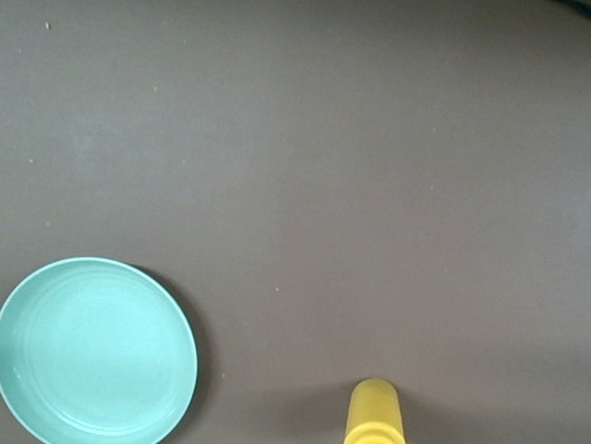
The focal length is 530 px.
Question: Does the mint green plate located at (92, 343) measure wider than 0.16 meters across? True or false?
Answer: True.

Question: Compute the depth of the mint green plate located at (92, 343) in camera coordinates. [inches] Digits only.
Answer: 20.3

